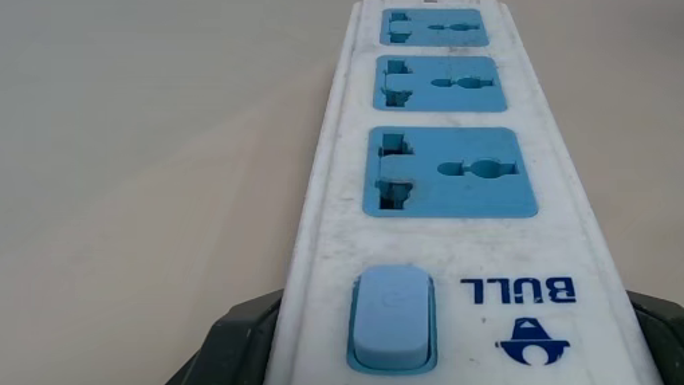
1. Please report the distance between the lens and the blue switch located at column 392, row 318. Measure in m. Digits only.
0.076
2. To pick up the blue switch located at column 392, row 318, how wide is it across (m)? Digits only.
0.012
